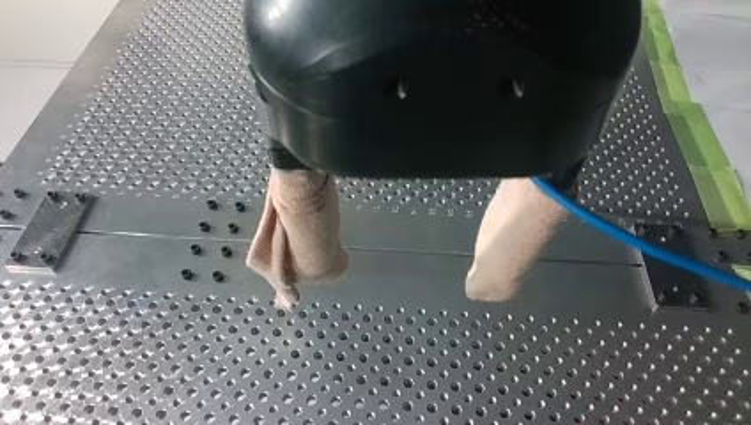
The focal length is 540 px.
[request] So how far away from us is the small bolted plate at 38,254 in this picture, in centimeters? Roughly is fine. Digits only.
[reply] 53
